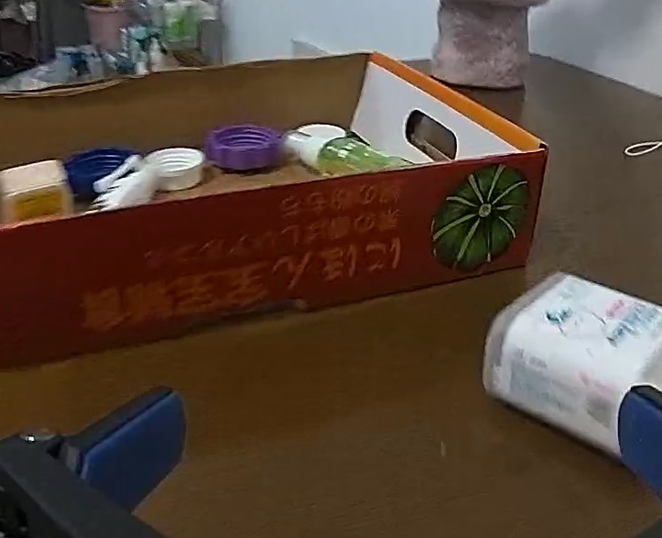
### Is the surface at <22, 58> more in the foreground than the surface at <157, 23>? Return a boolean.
False

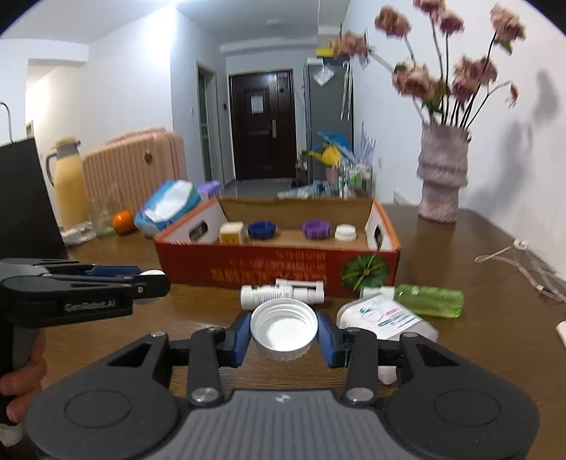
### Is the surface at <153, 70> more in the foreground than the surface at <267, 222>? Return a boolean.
False

